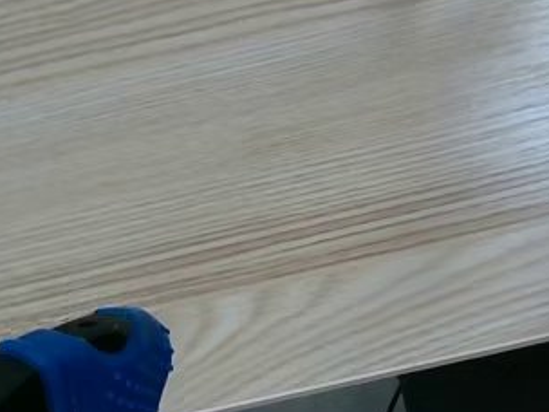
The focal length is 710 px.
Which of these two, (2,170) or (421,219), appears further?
(2,170)

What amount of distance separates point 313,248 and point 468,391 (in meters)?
0.24

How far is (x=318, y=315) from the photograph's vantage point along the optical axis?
0.22 metres

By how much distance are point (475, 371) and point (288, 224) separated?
0.788ft

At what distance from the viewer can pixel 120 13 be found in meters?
0.27

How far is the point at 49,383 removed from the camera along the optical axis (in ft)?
0.29

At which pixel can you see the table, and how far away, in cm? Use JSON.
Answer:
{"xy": [230, 131], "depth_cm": 24.5}

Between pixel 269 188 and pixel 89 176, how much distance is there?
6.1 cm

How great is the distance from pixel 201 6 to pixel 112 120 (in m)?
0.05

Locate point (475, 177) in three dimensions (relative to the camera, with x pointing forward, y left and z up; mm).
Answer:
(225, -64, 9)

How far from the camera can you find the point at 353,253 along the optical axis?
0.22m

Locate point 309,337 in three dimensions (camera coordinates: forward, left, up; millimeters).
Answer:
(218, -11, -40)

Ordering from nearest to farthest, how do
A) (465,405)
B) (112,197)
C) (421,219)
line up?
(421,219) → (112,197) → (465,405)

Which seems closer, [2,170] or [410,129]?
[410,129]

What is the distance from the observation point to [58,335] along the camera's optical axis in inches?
3.80

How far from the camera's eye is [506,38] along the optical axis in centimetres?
23.8

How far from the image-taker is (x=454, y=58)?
0.24m

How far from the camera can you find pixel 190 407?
0.716 ft
